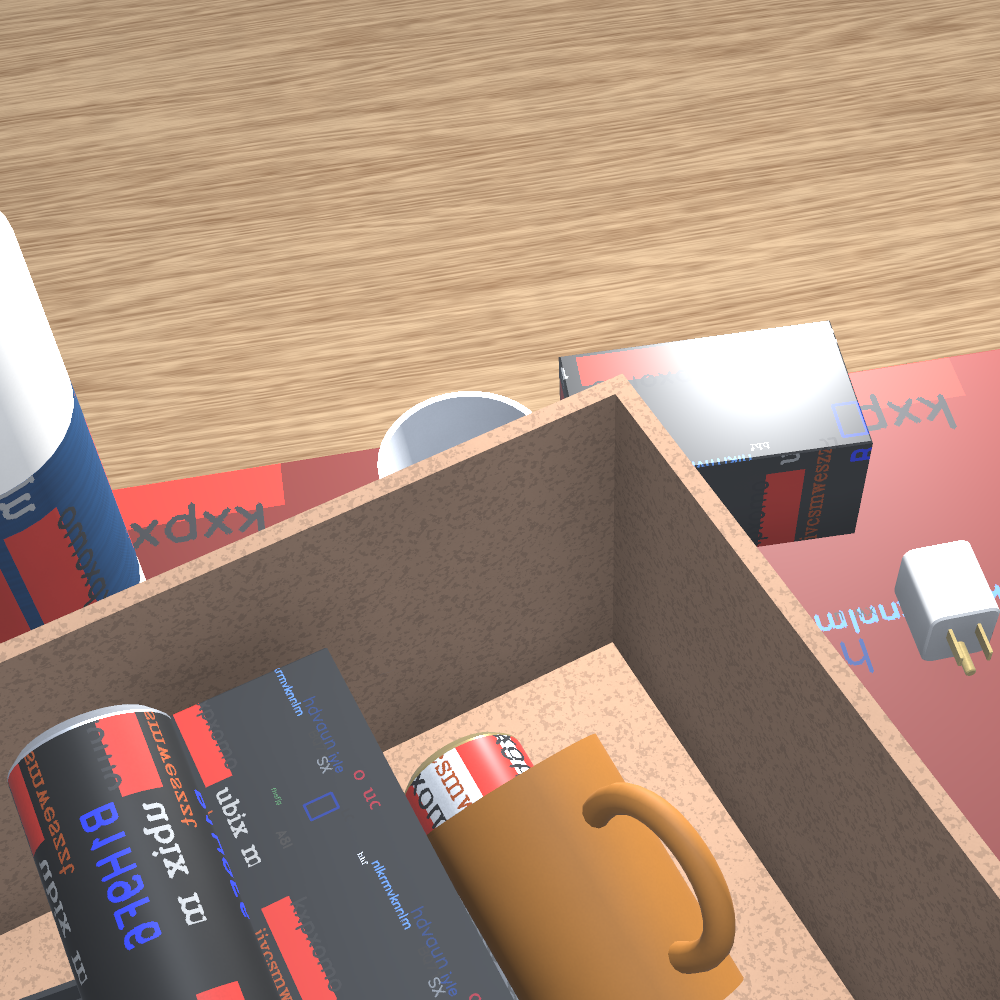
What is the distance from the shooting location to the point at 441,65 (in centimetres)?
207.6

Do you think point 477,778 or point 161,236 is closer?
point 477,778

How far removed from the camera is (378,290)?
6.066ft

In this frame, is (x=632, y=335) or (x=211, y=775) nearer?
(x=211, y=775)

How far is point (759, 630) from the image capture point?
1.878 ft

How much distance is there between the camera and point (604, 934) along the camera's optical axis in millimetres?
526

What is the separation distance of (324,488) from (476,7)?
1.48 metres

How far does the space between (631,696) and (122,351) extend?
3.962 feet

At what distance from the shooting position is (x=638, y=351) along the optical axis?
0.76 meters

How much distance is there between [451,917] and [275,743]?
87 millimetres

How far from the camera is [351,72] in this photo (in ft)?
6.81

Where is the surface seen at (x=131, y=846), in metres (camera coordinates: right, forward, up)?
(-0.107, 0.490, -0.101)

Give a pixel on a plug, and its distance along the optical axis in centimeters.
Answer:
(947, 603), 70.7 centimeters

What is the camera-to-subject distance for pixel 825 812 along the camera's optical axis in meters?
0.59

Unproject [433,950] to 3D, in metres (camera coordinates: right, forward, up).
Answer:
(-0.021, 0.527, -0.141)

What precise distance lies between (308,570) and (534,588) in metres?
0.12

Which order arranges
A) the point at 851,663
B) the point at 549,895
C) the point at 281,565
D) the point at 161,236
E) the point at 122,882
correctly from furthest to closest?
the point at 161,236
the point at 851,663
the point at 281,565
the point at 549,895
the point at 122,882

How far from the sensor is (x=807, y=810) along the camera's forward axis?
60.1 centimetres
